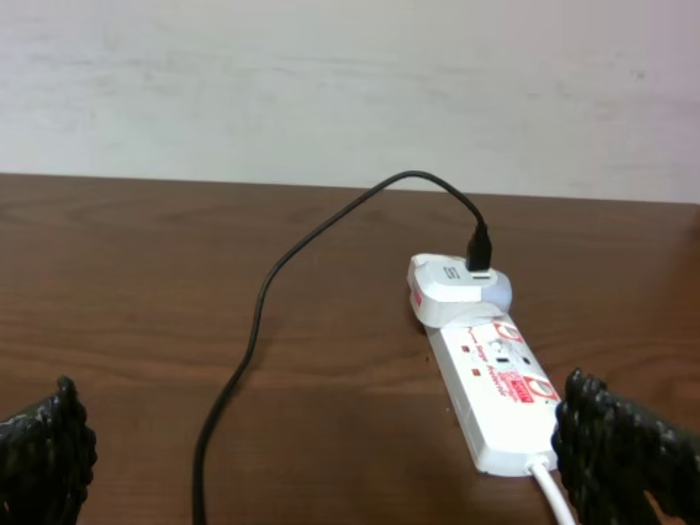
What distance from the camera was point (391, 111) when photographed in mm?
575

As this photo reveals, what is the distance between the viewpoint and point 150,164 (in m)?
0.57

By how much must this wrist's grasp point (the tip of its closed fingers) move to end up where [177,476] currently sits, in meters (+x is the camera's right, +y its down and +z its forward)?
(-0.087, 0.082, 0.157)

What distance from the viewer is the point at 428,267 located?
14.81 inches

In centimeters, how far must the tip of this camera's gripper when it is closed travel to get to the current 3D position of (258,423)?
21.0

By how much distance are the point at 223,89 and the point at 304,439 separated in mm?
419

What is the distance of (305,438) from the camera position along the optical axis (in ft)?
0.93

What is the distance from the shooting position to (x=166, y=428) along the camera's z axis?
0.28 metres

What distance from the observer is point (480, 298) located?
354 mm

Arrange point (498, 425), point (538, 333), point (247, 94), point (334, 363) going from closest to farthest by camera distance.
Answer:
1. point (498, 425)
2. point (334, 363)
3. point (538, 333)
4. point (247, 94)

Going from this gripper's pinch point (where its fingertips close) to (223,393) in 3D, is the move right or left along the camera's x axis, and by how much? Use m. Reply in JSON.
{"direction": "left", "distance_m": 0.075}

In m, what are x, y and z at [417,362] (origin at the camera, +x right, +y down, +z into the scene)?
(0.048, 0.072, 0.347)

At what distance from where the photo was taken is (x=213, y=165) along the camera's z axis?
585 mm

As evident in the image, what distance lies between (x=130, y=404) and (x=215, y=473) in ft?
0.25

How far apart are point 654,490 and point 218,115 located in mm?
564

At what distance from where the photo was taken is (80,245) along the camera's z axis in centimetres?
44.2

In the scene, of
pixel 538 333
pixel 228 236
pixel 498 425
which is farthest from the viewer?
pixel 228 236

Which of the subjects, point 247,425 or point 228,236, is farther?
point 228,236

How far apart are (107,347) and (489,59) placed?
1.645 feet

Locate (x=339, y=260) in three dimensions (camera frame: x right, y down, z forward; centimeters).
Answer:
(-1.1, -0.2, 46.2)

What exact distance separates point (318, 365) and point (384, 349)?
0.05 m

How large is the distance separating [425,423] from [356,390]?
0.05 metres

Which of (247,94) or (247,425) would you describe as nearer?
(247,425)

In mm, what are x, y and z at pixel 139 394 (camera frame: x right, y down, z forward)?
(-136, 86, 297)

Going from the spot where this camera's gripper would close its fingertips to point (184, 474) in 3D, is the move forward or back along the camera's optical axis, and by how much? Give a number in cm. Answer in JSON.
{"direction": "forward", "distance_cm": 15.8}

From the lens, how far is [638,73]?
579mm

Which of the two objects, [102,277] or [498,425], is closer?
[498,425]
